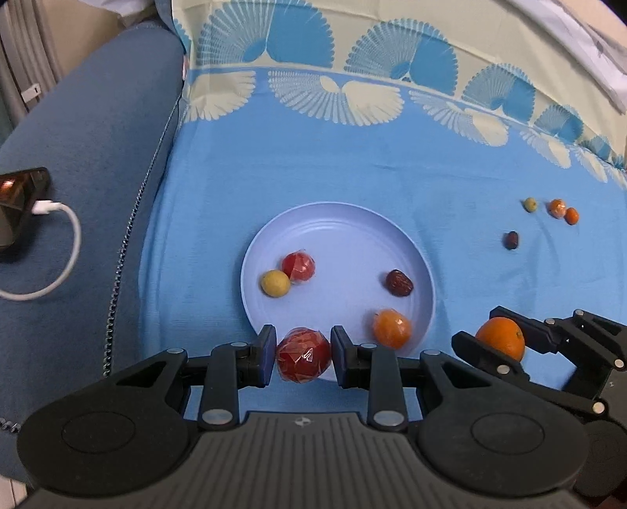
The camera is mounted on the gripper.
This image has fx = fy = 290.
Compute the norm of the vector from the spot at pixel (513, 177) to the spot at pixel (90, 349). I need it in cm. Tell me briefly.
Around 68.6 centimetres.
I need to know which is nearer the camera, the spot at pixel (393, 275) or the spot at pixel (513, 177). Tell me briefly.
The spot at pixel (393, 275).
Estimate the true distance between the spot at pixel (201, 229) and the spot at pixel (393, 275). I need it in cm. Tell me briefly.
Roughly 22.3 centimetres in a straight line.
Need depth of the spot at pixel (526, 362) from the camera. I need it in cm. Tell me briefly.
Approximately 27.0 centimetres.
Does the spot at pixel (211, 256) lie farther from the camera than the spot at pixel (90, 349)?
Yes
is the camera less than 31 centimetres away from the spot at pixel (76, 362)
Yes
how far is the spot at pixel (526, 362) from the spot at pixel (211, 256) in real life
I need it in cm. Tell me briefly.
Straight line: 40.3 centimetres.
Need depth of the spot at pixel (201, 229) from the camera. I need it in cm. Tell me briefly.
I'd say 32.5 centimetres.
